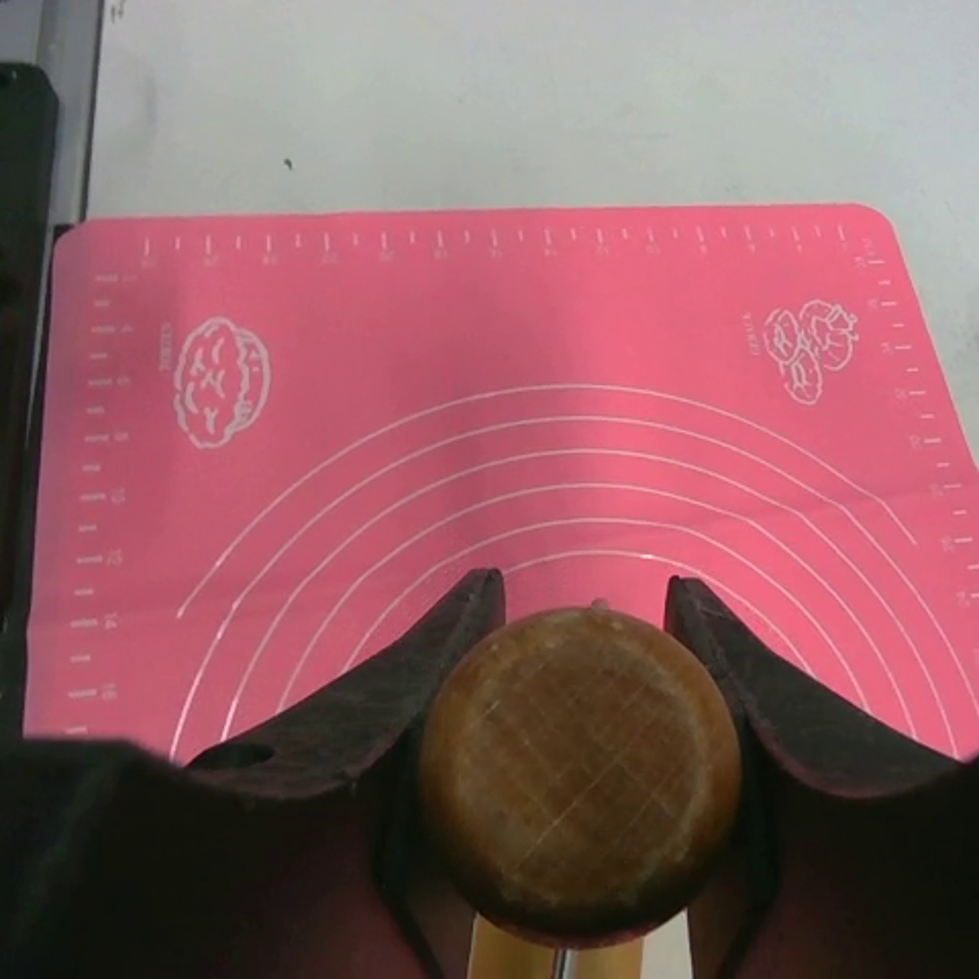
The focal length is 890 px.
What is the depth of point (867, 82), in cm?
38.5
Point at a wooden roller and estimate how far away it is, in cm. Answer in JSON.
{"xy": [580, 745], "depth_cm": 8.2}
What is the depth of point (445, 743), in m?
0.082
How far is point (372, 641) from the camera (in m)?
0.257
